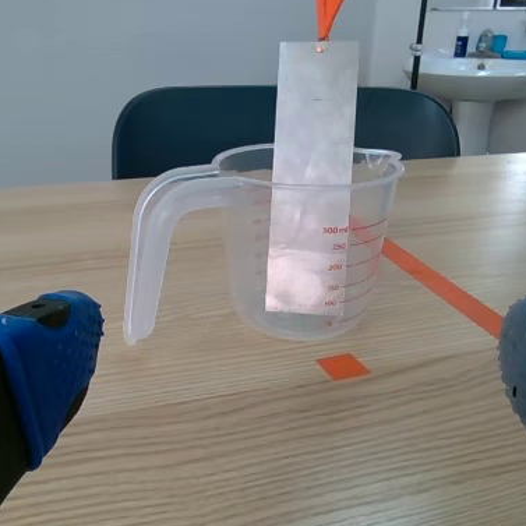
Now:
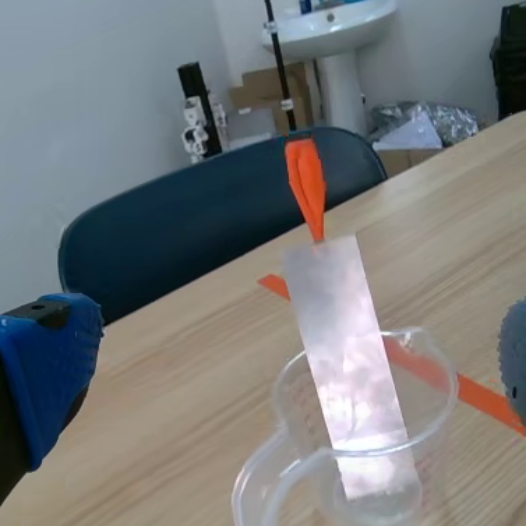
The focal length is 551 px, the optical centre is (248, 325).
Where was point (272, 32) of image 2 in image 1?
[416, 55]
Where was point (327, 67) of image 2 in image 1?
[460, 113]
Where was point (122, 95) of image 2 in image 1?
[254, 64]
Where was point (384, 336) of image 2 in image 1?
[358, 156]
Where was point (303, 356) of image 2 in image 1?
[269, 149]
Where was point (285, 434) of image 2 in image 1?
[213, 174]
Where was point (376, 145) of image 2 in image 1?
hidden
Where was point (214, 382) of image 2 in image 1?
[202, 226]
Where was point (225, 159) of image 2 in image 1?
hidden
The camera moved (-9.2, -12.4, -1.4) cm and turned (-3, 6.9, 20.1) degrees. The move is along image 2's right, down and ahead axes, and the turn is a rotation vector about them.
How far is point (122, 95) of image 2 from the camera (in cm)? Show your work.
Same point in image 1: (254, 64)
Lens distortion: small
With the camera's turn undone = (254, 64) rotated by (3, -6.9, -20.1) degrees = (89, 50)
Disparity in y = 50 - 95 = -45 px
Pixels from centre = 50 - 325 = -275 px
Depth = (focal length * move down - pixels from centre * move ahead) / disparity = (551 * (-12.4) - (-275) * (-1.4)) / (-45) = (-6832.4 - 385) / (-45) = -7217.4 / (-45) = 160.4 cm
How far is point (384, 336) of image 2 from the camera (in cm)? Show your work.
Same point in image 1: (358, 156)
Lens distortion: small
With the camera's turn undone = (358, 156) rotated by (3, -6.9, -20.1) degrees = (223, 110)
Disparity in y = 110 - 336 = -226 px
Pixels from centre = 110 - 325 = -215 px
Depth = (focal length * move down - pixels from centre * move ahead) / disparity = (551 * (-12.4) - (-215) * (-1.4)) / (-226) = (-6832.4 - 301) / (-226) = -7133.4 / (-226) = 31.6 cm
